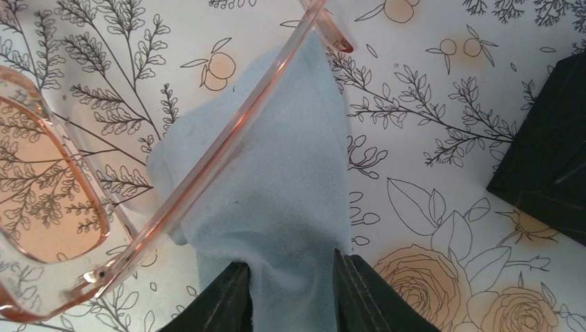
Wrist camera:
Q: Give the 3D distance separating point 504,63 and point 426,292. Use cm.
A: 8.8 centimetres
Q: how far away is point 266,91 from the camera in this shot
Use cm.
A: 10.0 centimetres
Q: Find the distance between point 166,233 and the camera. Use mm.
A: 102 millimetres
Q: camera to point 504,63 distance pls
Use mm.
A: 107 millimetres
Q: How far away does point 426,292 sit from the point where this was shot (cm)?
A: 10.6 centimetres
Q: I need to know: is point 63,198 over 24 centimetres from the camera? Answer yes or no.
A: no
